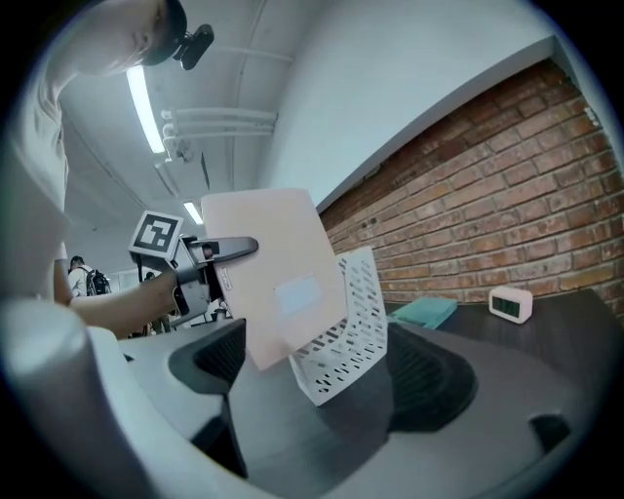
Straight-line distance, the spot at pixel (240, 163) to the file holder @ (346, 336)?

~118.8 inches

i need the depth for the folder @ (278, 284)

About 9.8 inches.

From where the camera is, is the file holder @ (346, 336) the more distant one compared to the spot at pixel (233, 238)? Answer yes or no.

yes

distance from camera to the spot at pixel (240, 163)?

It's about 90.2 inches away.

